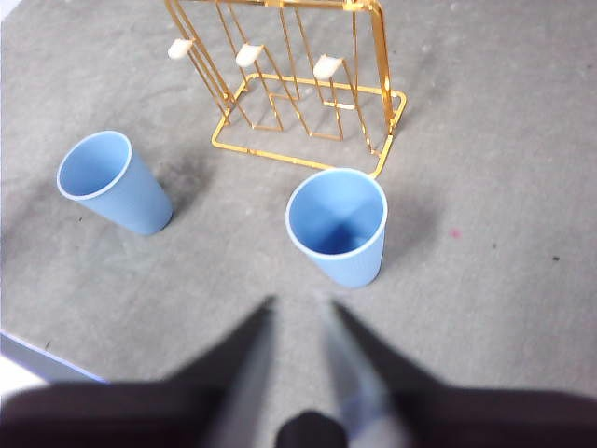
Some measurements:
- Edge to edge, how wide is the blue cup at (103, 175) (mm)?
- 75 mm.
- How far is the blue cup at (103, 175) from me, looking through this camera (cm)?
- 47.7 cm.
